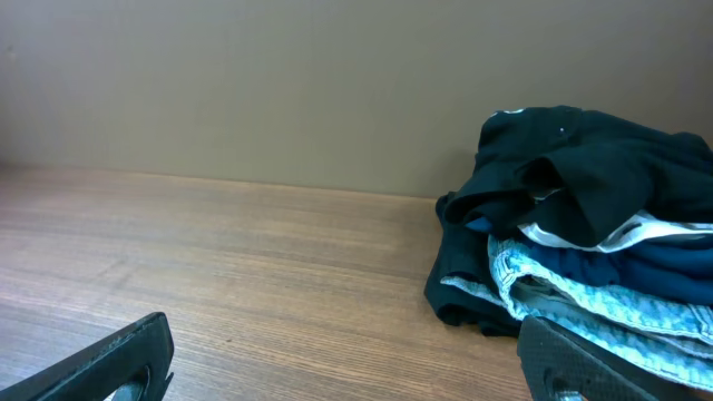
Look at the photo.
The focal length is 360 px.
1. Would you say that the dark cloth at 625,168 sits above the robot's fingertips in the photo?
yes
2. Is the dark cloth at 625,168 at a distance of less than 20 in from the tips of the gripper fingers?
yes
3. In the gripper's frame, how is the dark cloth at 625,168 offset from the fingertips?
right 8.3 in, down 0.9 in, forward 7.6 in
